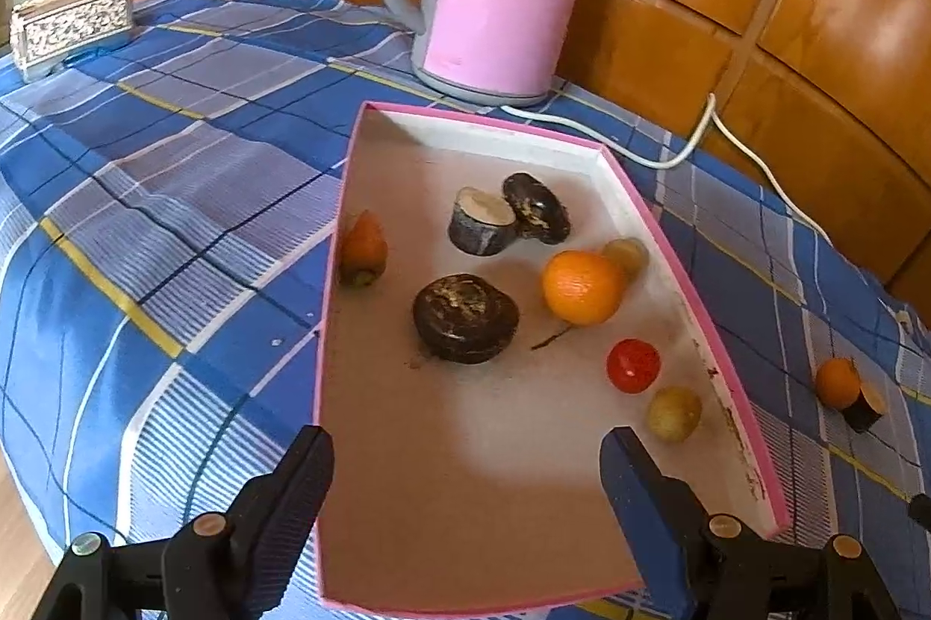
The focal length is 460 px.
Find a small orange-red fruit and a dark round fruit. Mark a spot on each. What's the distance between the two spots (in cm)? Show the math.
Small orange-red fruit: pixel (365, 250), depth ≈ 20.5 cm
Dark round fruit: pixel (466, 317), depth ≈ 18.6 cm
Gap in the image plane ≈ 5.5 cm
Depth gap = 20.5 - 18.6 = 1.9 cm
Straight-line distance = √(gap in the image plane² + depth gap²) = √(5.5² + 1.9²) = 5.8 cm
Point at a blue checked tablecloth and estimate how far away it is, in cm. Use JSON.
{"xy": [171, 207], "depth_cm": 22.0}
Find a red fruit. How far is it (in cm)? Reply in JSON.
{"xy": [634, 365], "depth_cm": 19.6}
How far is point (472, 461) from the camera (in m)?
0.169
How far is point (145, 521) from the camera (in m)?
0.145
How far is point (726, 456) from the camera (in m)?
0.188
